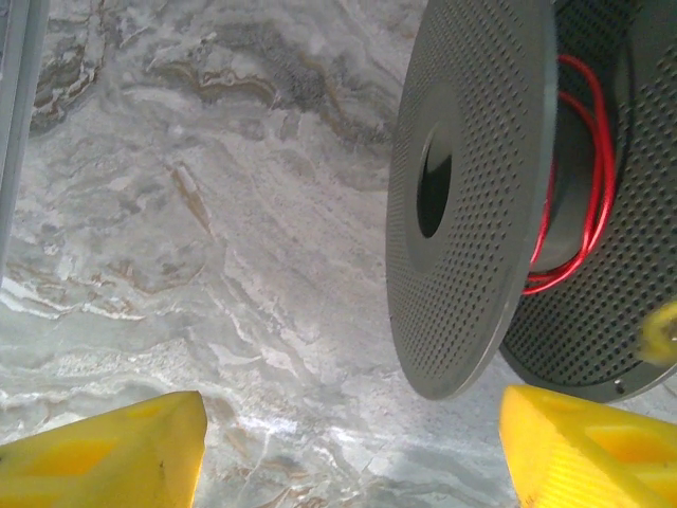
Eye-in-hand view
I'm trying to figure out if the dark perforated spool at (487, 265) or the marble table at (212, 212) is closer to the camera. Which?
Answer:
The dark perforated spool
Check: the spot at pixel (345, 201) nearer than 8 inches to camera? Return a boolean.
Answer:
False
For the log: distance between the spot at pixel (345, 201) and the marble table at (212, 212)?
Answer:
About 3.7 inches
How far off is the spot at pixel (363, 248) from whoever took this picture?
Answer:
About 11.8 inches
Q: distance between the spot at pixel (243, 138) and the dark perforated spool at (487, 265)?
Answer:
About 8.5 inches
